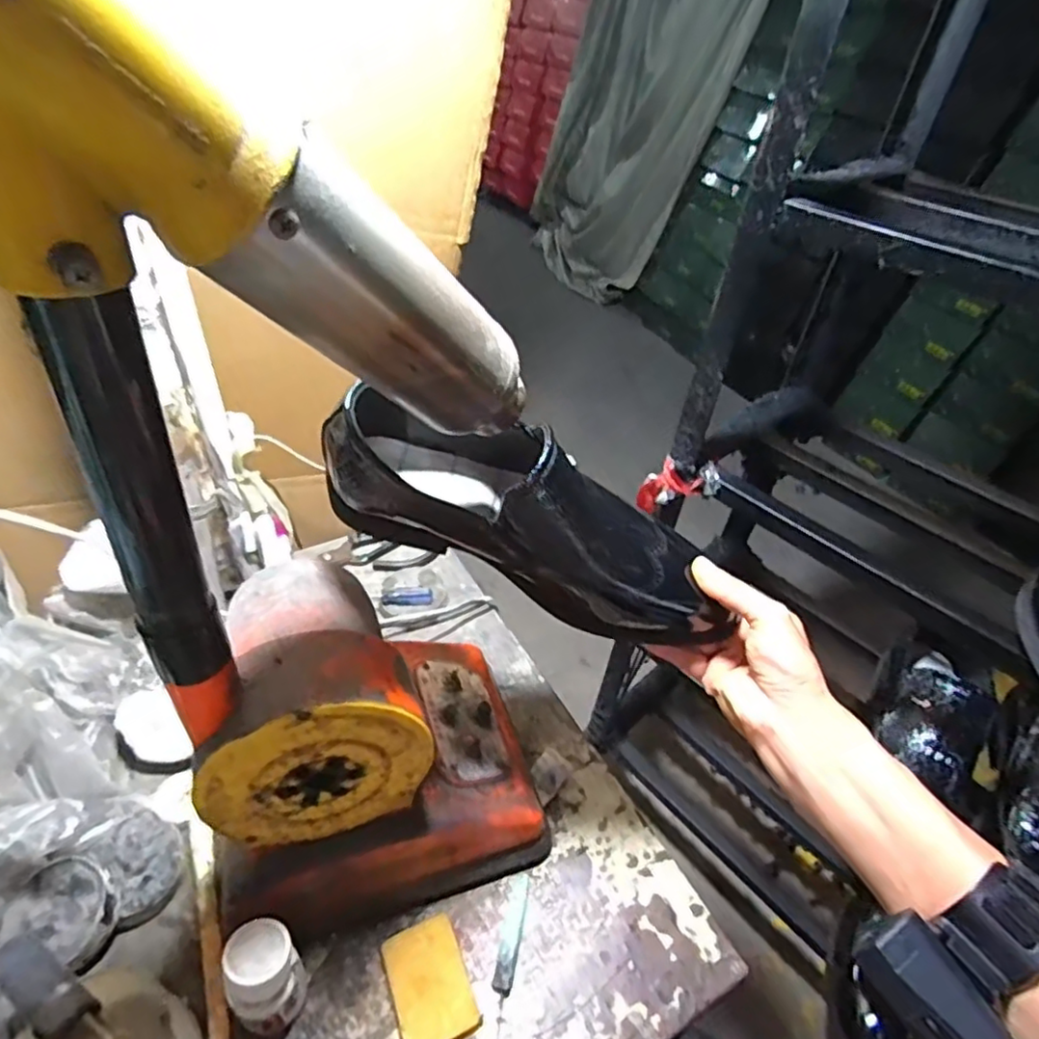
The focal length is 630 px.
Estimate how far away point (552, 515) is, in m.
0.36
